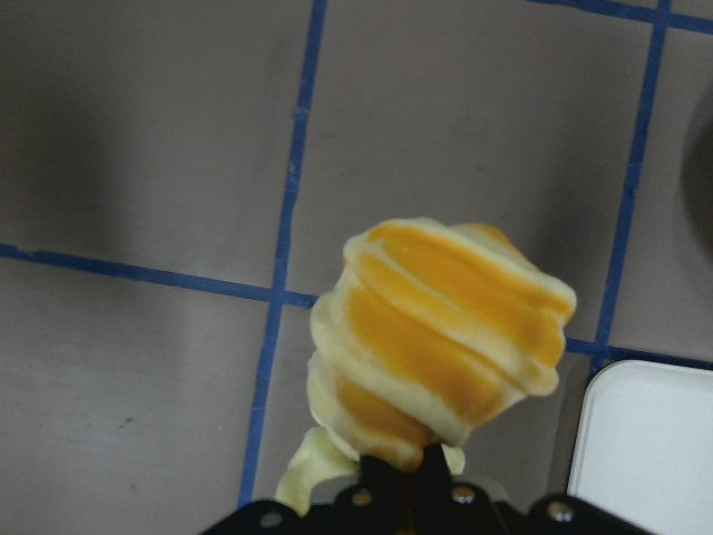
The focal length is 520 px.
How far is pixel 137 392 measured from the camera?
37.4cm

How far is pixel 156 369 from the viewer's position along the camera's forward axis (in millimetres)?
373

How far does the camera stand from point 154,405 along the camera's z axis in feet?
1.231

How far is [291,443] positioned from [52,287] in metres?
0.204

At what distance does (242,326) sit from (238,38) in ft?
0.655

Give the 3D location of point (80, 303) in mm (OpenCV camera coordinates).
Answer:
(-198, 25, 369)

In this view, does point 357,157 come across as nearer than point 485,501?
No

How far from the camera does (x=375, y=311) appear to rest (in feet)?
0.514

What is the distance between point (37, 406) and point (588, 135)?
43.9cm

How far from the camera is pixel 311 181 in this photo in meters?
0.363

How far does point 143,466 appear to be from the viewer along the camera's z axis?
0.379 metres

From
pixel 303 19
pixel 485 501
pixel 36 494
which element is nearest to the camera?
pixel 485 501

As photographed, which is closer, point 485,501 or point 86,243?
point 485,501

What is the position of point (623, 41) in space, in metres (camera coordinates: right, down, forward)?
(0.182, -0.156, 0.354)

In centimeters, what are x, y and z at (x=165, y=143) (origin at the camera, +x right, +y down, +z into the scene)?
(-13.4, -8.8, 36.0)

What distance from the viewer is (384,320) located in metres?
0.155

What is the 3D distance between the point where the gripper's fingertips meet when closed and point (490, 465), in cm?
24.9

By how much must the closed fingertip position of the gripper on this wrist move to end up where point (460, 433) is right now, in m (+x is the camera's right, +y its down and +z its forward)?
(0.017, -0.011, -0.012)

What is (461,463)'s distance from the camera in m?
0.153

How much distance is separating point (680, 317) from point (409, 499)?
33.2 cm

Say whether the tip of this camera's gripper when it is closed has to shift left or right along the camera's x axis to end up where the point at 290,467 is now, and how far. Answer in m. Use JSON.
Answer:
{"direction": "left", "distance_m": 0.033}

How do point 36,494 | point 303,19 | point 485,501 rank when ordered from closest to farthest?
point 485,501 → point 303,19 → point 36,494

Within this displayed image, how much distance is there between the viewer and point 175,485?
380mm

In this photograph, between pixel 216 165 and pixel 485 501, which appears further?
pixel 216 165

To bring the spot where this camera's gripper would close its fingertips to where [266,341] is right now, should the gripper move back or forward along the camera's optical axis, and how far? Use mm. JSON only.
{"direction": "forward", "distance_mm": 211}

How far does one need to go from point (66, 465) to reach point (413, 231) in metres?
0.353

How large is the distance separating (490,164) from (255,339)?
0.207m
